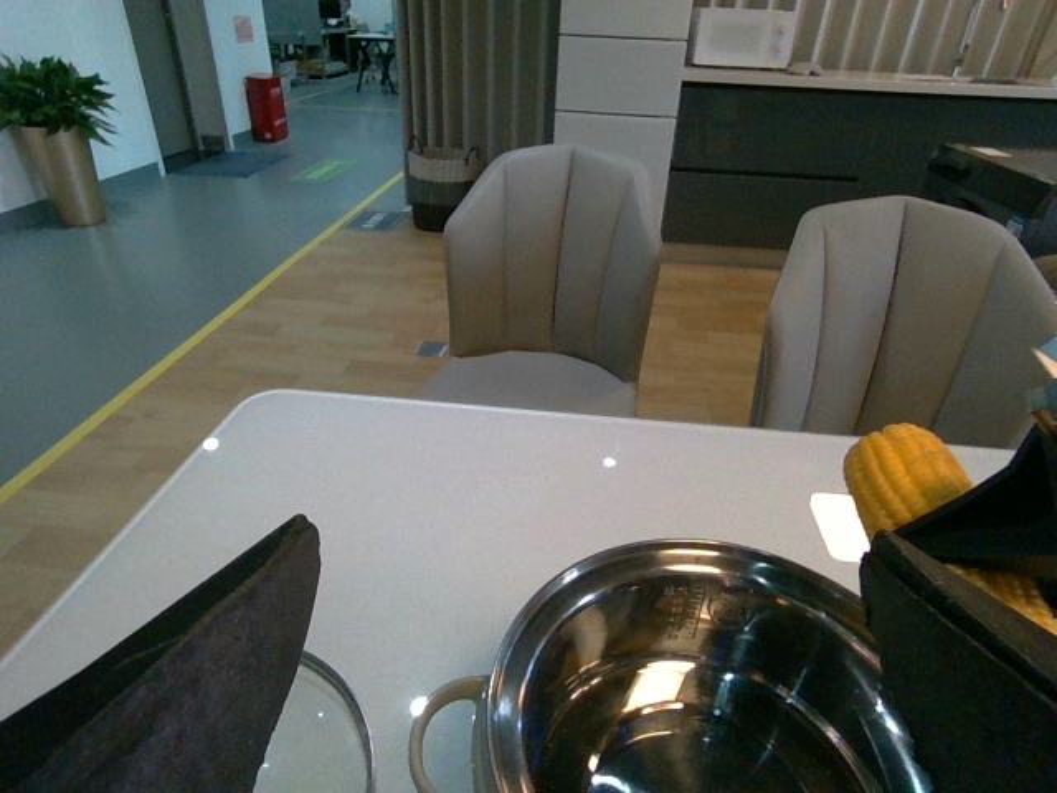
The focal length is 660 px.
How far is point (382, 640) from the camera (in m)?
0.515
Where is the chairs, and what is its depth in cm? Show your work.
Pixel: (552, 263)
Opposite edges: (446, 266), (654, 291)
Size in pixels = √((654 − 446)² + (291 − 266)²) = 209 px
Real size ≈ 45.5 cm
Distance = focal length × real size / size in pixels = 660 × 45.5 / 209 = 143.7 cm
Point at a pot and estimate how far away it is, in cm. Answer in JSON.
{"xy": [694, 605], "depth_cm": 39.8}
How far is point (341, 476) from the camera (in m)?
0.697
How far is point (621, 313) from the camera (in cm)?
142.1
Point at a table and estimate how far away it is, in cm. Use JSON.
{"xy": [463, 494], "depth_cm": 67.5}
